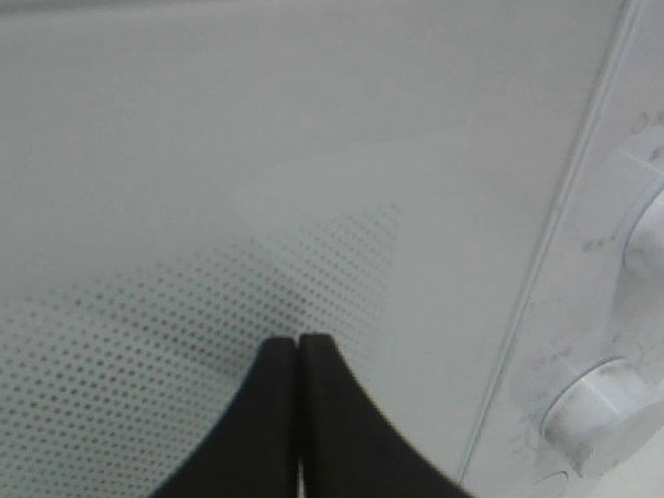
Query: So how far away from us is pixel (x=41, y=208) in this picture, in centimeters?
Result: Pixel (x=41, y=208) lies at roughly 9 centimeters from the camera.
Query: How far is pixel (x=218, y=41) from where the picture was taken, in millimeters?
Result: Pixel (x=218, y=41) has a depth from the camera of 88 millimeters.
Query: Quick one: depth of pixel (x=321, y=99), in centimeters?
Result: Relative to the camera, pixel (x=321, y=99) sits at a depth of 10 centimeters.
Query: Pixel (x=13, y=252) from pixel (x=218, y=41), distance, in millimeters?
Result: The real-world distance between pixel (x=13, y=252) and pixel (x=218, y=41) is approximately 42 millimeters.
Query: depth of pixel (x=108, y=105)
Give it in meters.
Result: The distance from the camera to pixel (x=108, y=105) is 0.08 meters.
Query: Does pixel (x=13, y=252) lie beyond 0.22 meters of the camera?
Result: No
